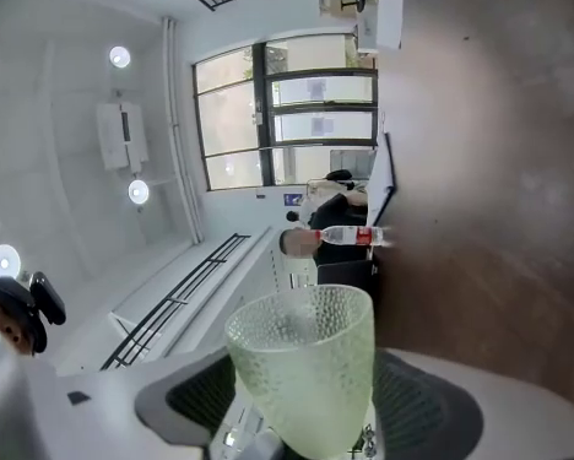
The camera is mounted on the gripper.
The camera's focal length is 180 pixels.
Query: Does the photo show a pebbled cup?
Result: yep
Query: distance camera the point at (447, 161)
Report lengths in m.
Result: 0.20 meters
